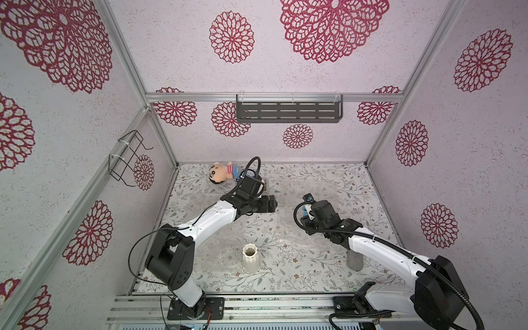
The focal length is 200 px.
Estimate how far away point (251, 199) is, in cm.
73.5
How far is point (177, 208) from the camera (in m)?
1.045
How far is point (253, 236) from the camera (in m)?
0.951
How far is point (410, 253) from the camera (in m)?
0.474
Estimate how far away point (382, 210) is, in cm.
103.3
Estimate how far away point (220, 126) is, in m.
1.094
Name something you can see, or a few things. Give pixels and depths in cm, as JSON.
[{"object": "cream ribbed vase", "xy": [251, 263], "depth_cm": 72.8}]
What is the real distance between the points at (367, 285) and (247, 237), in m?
0.502
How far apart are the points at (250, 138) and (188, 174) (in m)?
0.413
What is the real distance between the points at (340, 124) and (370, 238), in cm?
72.5
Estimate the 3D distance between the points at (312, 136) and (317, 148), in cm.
9.7
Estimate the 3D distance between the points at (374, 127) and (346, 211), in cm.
48.3
